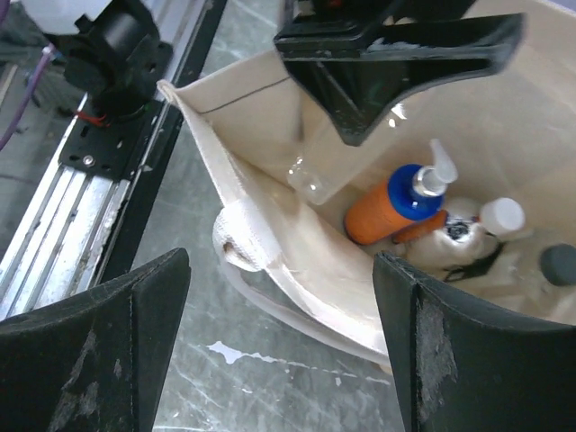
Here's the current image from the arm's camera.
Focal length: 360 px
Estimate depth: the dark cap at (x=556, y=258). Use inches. 11.6
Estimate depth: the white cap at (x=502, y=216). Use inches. 12.0
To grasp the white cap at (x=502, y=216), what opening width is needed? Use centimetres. 3.6
